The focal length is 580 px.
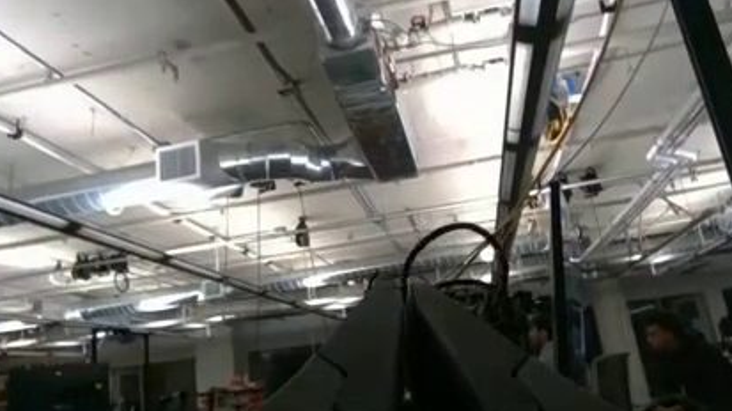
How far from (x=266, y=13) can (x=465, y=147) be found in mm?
1823

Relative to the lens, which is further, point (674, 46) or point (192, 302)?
point (192, 302)

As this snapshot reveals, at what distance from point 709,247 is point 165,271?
183.18 inches

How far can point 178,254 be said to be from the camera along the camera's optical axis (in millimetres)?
5097

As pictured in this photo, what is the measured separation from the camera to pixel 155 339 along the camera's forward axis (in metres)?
5.039

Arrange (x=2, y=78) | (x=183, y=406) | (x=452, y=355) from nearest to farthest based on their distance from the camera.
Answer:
(x=452, y=355)
(x=2, y=78)
(x=183, y=406)

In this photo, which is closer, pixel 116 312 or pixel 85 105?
pixel 85 105

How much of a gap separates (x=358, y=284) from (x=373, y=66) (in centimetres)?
283.9

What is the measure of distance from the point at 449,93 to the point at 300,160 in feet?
3.210

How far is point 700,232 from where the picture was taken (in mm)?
4866

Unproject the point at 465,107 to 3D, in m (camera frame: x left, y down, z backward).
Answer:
(-0.609, -0.607, -3.563)

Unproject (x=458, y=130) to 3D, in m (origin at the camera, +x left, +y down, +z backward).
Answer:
(-0.604, -0.497, -3.809)

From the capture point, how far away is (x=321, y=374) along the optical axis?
0.068m

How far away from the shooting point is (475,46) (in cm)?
300.2

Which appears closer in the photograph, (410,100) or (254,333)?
(410,100)

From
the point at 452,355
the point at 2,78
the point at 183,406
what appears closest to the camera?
the point at 452,355

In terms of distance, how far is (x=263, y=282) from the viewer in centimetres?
520.6

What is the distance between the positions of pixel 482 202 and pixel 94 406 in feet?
11.324

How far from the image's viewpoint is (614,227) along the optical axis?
15.692 ft

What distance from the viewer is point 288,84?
3235 mm

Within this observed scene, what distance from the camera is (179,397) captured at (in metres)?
4.781

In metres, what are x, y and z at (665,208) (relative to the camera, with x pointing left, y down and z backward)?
(-2.546, 0.023, -4.926)

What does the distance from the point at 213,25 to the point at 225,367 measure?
3123mm
